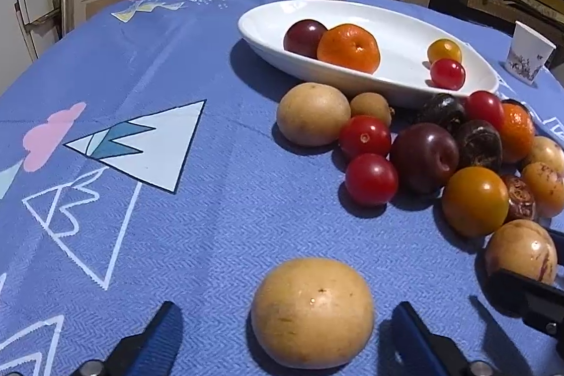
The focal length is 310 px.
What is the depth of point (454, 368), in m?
0.071
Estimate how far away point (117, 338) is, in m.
0.111
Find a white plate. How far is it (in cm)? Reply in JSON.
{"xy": [409, 86], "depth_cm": 16.9}
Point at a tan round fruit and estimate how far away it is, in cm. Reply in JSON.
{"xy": [314, 306], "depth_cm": 9.5}
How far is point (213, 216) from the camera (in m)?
0.150
